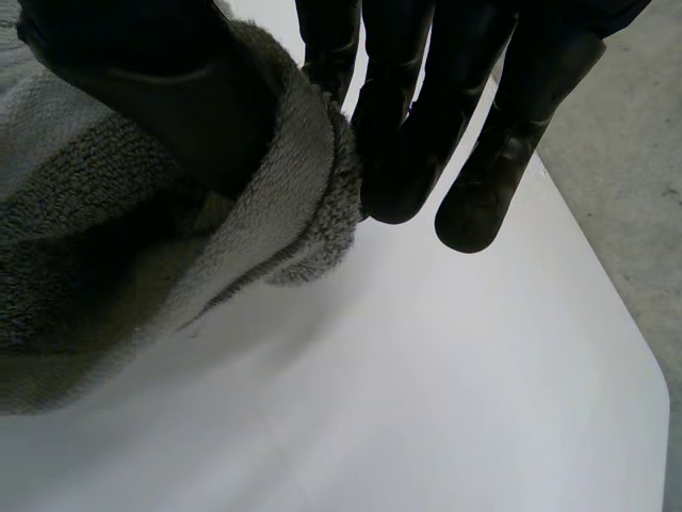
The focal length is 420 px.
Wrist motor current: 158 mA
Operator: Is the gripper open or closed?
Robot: The black hand looks partly closed, with its thumb and fingers around part of the cloth.
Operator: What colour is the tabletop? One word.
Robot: White
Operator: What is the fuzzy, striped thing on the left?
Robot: It is a towel.
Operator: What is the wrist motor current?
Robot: 158 mA
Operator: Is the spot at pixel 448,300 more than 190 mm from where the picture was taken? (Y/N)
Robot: Y.
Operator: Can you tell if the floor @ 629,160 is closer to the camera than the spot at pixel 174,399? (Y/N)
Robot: N.
